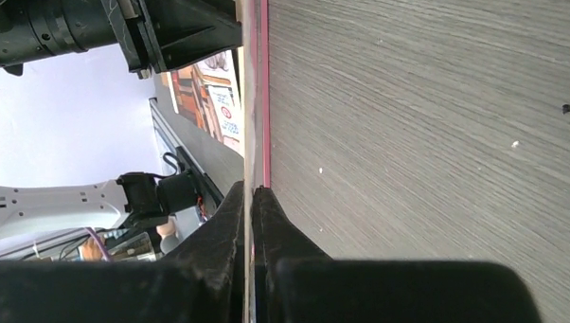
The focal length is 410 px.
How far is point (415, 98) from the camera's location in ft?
0.748

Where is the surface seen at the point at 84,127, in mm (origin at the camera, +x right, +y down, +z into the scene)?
(-442, -75, 872)

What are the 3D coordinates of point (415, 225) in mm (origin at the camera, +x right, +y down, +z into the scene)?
(80, 40, 260)

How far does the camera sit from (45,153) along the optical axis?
857 mm

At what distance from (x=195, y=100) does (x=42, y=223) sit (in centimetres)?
26.1

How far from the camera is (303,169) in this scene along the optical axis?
365 mm

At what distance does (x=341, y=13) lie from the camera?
259 millimetres

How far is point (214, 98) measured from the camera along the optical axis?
0.502 m

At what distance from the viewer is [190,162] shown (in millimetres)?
709

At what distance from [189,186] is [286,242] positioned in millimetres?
623

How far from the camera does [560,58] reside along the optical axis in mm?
159

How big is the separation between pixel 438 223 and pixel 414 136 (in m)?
0.051

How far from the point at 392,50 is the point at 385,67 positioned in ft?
0.037

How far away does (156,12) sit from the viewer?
287 mm

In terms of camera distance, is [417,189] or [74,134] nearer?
[417,189]

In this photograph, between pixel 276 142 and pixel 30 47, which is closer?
pixel 30 47

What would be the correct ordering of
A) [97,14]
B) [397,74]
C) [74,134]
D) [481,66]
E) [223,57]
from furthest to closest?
1. [74,134]
2. [223,57]
3. [97,14]
4. [397,74]
5. [481,66]

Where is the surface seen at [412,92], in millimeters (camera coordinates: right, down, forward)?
(70, -38, 229)

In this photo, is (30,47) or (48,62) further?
(48,62)

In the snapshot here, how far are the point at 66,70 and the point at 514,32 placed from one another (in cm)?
82.9

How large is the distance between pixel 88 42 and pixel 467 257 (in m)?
0.290

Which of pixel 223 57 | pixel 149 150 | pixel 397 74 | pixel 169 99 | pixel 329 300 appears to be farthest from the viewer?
pixel 149 150

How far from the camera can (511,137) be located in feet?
0.613
